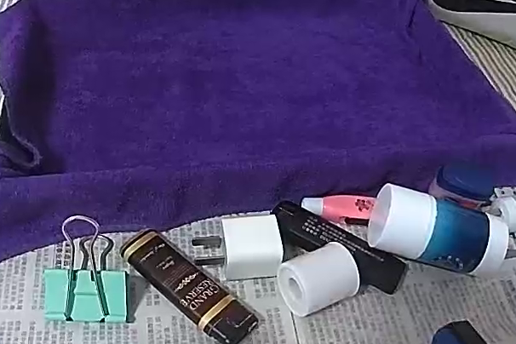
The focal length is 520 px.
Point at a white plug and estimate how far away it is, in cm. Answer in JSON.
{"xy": [249, 248], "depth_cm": 25.6}
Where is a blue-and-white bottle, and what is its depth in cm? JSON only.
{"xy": [441, 228], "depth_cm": 25.2}
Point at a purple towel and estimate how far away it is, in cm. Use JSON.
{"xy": [237, 87], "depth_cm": 36.7}
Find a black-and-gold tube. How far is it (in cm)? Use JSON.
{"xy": [192, 290], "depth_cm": 25.3}
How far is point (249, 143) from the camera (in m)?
0.33
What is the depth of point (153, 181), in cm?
26.8
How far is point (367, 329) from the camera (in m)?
0.25
